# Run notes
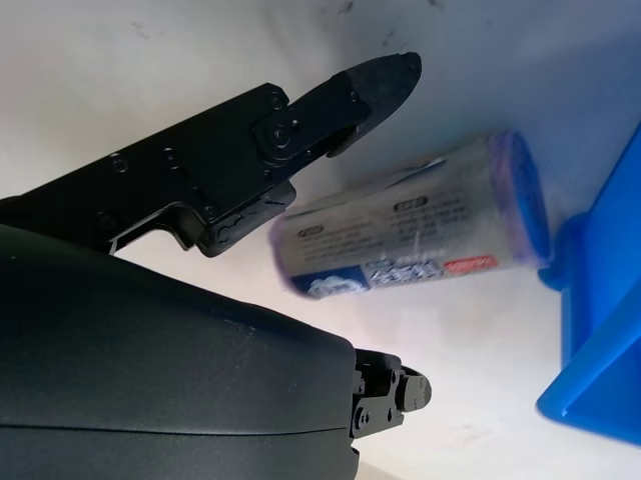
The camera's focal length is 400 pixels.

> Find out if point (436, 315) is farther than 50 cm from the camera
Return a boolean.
false
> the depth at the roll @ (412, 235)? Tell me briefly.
The roll @ (412, 235) sits about 14.4 cm away.
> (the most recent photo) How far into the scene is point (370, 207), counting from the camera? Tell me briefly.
It's about 15.6 cm away.
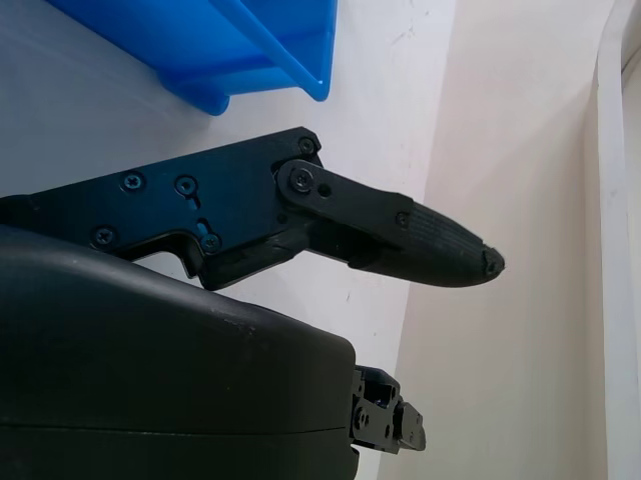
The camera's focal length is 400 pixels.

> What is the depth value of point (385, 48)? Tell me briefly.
Somewhere near 41.1 cm.
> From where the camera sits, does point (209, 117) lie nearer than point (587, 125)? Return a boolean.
true
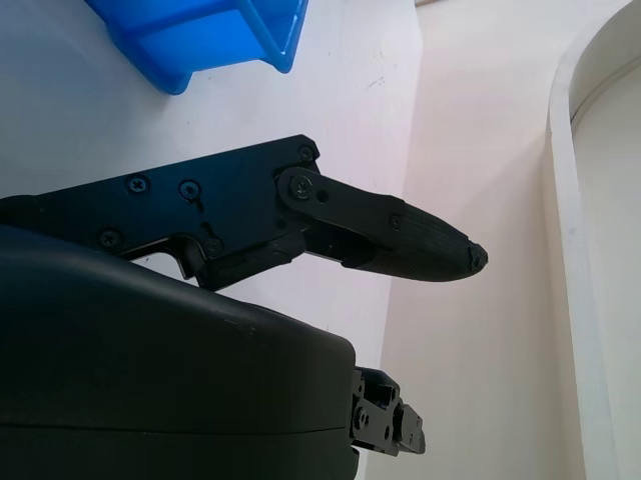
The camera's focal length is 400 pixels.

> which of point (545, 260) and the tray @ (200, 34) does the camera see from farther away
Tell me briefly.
It's point (545, 260).
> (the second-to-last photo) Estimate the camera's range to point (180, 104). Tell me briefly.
Close to 20.1 cm.
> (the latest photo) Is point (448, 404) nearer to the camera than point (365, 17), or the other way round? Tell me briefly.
Point (365, 17) is closer to the camera.
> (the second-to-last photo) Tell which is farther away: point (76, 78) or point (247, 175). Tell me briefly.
Point (76, 78) is further away.
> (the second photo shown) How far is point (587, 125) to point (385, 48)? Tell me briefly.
The distance is about 42.2 cm.
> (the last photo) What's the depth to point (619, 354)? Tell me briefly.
About 59.0 cm.
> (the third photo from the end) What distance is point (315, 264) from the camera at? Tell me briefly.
Roughly 17.2 cm.
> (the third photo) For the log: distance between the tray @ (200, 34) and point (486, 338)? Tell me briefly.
I get 64.6 cm.
